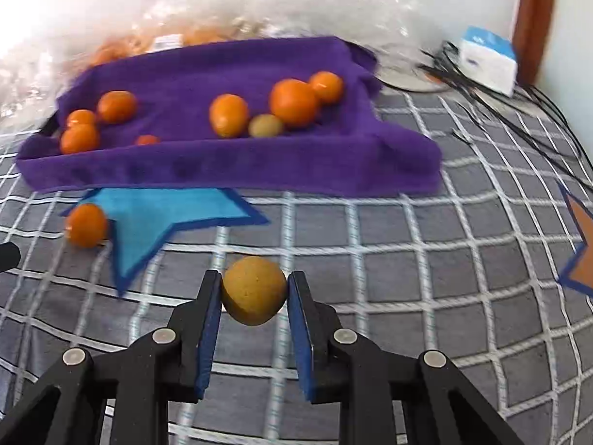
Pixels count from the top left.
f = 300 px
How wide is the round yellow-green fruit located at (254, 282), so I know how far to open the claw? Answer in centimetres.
2.4 cm
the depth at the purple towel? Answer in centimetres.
18.8 cm
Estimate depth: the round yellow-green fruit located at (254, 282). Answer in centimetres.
10.8 cm
